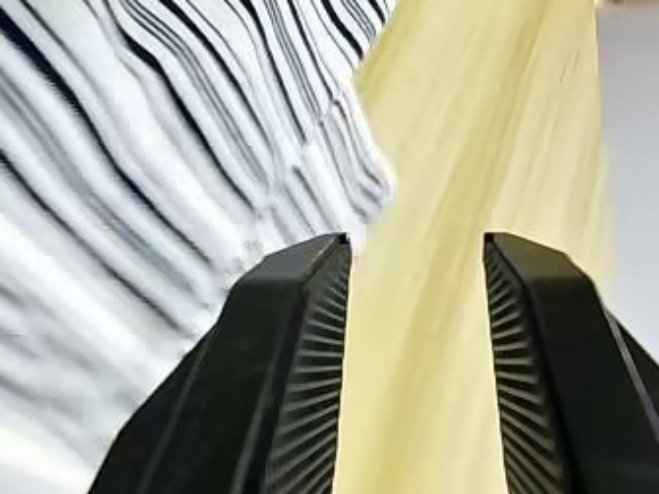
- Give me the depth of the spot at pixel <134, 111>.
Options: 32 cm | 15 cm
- 15 cm
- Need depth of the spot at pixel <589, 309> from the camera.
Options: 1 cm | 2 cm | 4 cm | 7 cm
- 7 cm
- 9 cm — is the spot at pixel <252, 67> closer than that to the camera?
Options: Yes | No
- No
